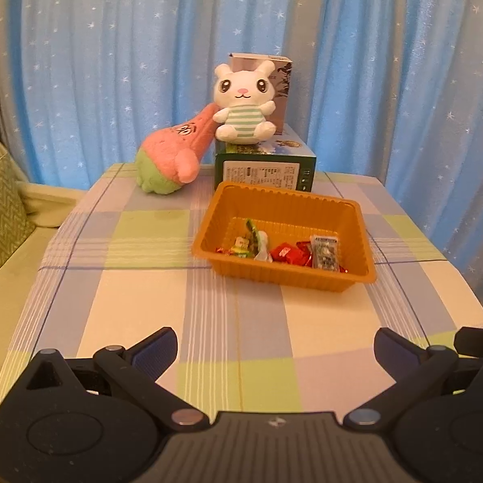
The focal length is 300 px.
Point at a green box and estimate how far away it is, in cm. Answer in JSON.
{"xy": [280, 162], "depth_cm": 58.4}
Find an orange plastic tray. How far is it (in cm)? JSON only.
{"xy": [289, 216], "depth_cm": 59.2}
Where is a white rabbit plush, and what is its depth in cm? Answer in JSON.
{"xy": [242, 94], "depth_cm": 52.7}
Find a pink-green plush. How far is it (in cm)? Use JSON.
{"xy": [168, 158], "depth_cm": 59.1}
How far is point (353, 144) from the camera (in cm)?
90.0
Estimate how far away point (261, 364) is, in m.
0.37
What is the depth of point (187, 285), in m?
0.46
